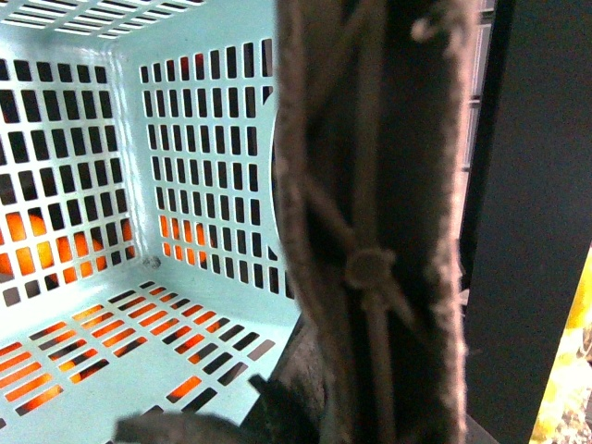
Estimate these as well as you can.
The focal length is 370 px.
- Kindly provide the distance between the surface at (265, 238) and the surface at (235, 19). Use cm. Number only.
= 15.5
- need distance the surface at (96, 413) to the surface at (42, 109)
Use cm. Number only.
= 21.3
- Compared with the surface at (260, 312), is the surface at (96, 413) farther from the camera? (Y/N)
= N
- Let me know the depth of the surface at (265, 238). Use cm. Number only.
= 29.2
- Camera-to-surface at (88, 93) range? Use cm. Number only.
= 28.9
- Need depth of the surface at (235, 19) from the camera. Use cm. Number only.
= 24.6
